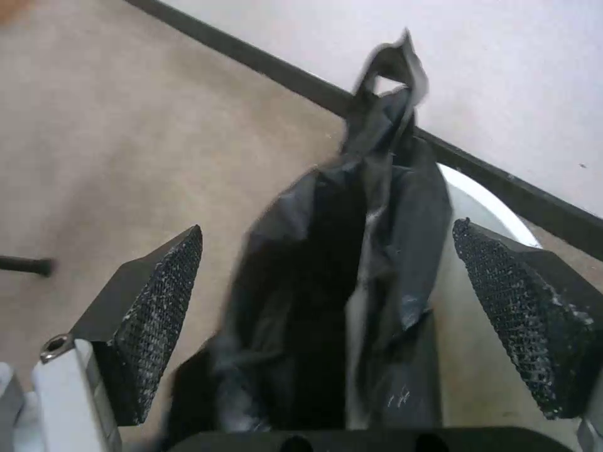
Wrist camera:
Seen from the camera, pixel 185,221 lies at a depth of 0.636 meters.
